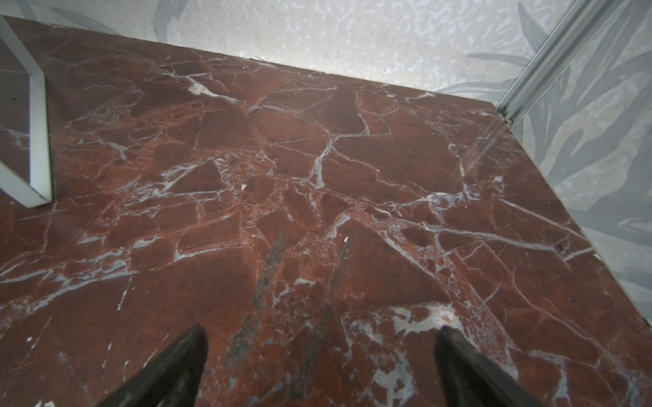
the point at <289, 126> distance to camera ... 10.7 in
range to the point at <395, 227> ... 8.1 in
the point at <486, 269> or the point at <56, 66> farther away ... the point at <56, 66>
closer: the point at <276, 95> or the point at <416, 341> ... the point at <416, 341>
depth of the point at <438, 362> ... 3.6 in
the point at <56, 66> / the point at <395, 227> distance ... 17.0 in
